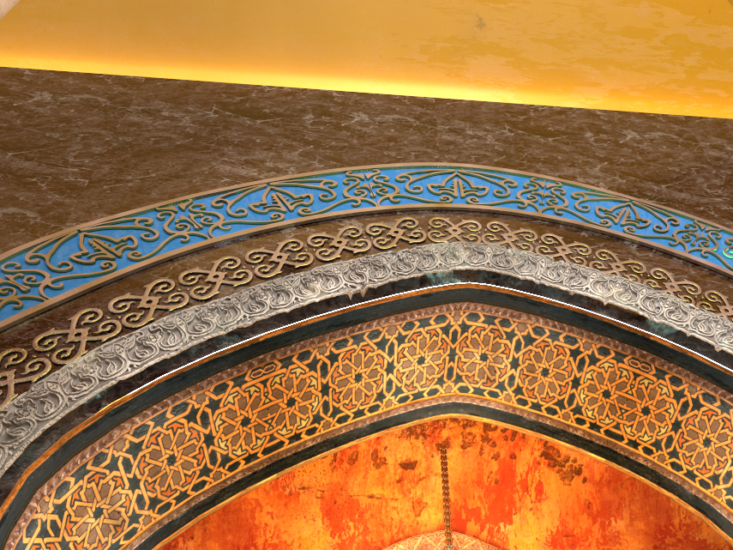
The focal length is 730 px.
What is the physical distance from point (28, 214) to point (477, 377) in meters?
2.63

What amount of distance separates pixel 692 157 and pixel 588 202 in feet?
3.88

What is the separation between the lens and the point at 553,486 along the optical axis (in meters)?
6.23

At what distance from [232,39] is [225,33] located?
2.3 inches

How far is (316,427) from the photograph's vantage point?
434cm

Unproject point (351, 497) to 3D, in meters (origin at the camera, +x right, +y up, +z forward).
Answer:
(-0.10, -1.89, 6.26)

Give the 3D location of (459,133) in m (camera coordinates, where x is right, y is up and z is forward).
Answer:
(0.66, 1.02, 5.37)

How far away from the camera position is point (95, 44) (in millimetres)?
5901

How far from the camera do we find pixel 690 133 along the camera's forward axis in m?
5.52

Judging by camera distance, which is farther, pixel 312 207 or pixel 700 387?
pixel 312 207

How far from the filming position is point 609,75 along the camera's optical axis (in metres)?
5.81

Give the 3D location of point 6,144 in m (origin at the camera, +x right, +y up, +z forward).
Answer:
(-2.10, 0.75, 5.04)

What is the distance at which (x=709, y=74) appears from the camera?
5766mm

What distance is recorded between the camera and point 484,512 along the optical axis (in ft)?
20.3

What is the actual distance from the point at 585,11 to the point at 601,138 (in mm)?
1038

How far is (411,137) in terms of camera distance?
5.29m

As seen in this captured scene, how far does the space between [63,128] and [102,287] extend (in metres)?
1.67

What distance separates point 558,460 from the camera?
245 inches

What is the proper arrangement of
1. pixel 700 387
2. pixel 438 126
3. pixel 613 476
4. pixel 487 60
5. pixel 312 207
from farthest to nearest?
pixel 613 476
pixel 487 60
pixel 438 126
pixel 312 207
pixel 700 387

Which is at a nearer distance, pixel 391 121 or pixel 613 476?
pixel 391 121

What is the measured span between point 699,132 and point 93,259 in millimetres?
4338

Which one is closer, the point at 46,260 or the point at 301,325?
the point at 301,325

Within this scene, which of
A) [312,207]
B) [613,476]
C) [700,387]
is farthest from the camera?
[613,476]
